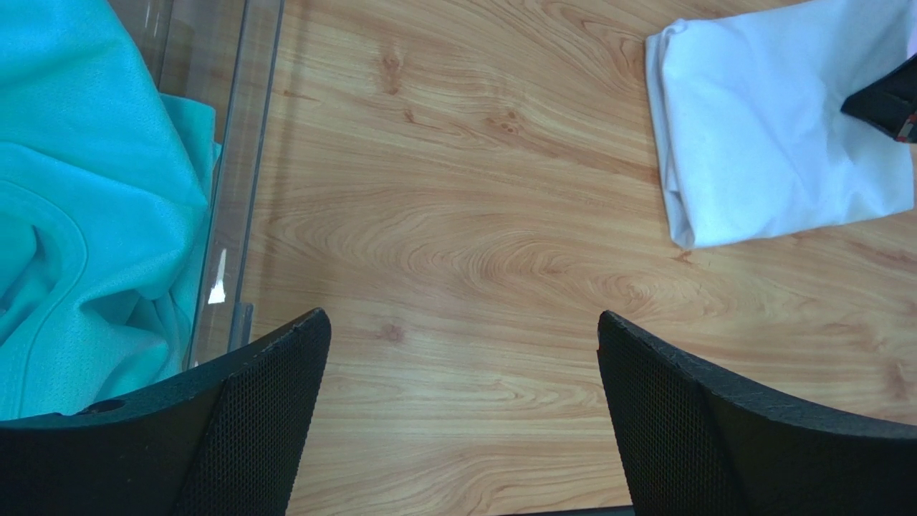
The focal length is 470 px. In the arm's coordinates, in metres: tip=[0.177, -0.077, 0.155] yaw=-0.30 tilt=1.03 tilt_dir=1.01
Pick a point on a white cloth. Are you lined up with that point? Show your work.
White cloth: at (778, 169)
Spot straight below the gripper: (366, 315)
Gap right in the picture ≈ 0.345 m
Gap up in the picture ≈ 0.130 m
Picture right, in the arm's axes = (cos(yaw), sin(yaw)) = (cos(-0.30), sin(-0.30)) = (0.955, -0.296)
Picture up, in the arm's axes = (-sin(yaw), cos(yaw)) = (0.296, 0.955)
Move = gap right · picture right + gap up · picture up = 0.345 · (0.955, -0.296) + 0.130 · (0.296, 0.955) = (0.368, 0.022) m
New position = tip + move = (0.177, -0.077) + (0.368, 0.022) = (0.545, -0.055) m
Length of the move = √(0.368² + 0.022²) = 0.369 m
Lined up (within 0.02 m)? 0.369 ≥ 0.02, so no
